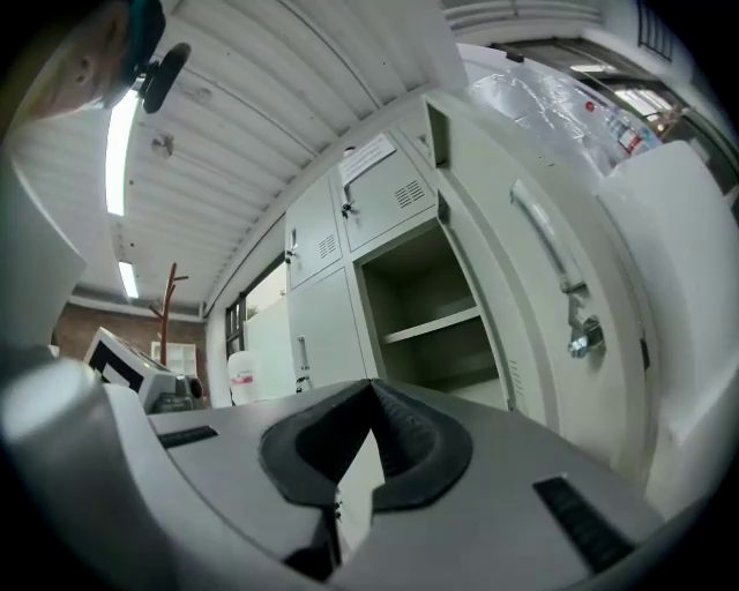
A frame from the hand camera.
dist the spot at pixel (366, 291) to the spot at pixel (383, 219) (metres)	0.192
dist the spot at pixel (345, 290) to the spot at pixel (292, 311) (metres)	0.247
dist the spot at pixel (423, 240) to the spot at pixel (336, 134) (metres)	1.561
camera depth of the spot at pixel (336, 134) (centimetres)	120.6
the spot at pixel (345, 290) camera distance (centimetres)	45.9
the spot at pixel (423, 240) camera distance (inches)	17.1
